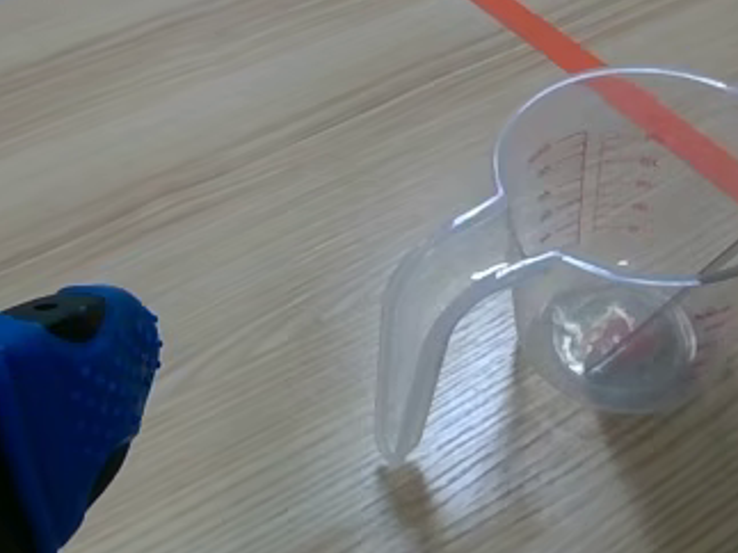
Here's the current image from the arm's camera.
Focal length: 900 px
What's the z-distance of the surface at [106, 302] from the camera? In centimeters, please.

Around 10.4 cm.

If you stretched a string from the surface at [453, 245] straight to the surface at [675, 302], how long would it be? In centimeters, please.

Around 6.4 cm.

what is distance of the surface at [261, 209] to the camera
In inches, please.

Around 15.4 in.

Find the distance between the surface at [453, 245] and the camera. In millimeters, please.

Around 258 mm.

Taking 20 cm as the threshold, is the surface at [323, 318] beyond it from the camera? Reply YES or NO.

YES.

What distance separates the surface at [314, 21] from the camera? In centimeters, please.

Around 48.6 cm.

